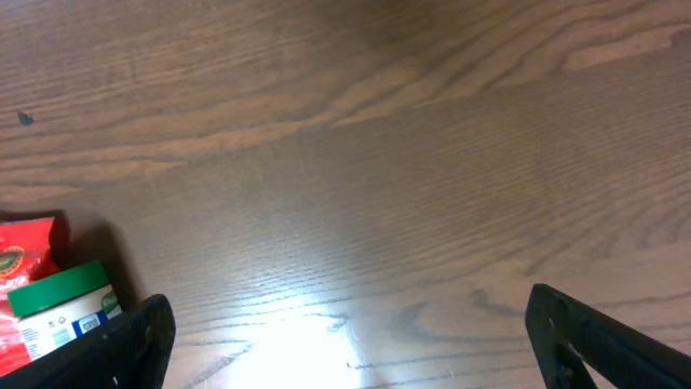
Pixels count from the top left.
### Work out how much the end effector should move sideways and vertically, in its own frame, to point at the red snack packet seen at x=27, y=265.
Left by 0.280 m, down by 0.114 m.

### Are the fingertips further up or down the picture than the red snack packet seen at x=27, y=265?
Down.

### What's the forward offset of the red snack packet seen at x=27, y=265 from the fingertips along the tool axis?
0.179 m.

